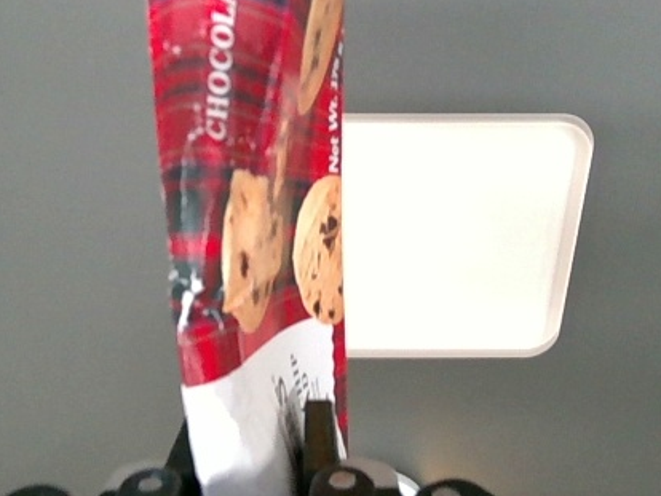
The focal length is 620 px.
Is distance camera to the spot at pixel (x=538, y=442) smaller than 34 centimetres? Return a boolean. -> False
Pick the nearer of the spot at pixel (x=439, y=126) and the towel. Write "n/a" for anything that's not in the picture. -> n/a
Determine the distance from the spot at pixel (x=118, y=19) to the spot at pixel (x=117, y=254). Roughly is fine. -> 21 centimetres.
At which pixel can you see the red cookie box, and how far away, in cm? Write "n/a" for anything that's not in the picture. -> (x=249, y=153), 10 centimetres
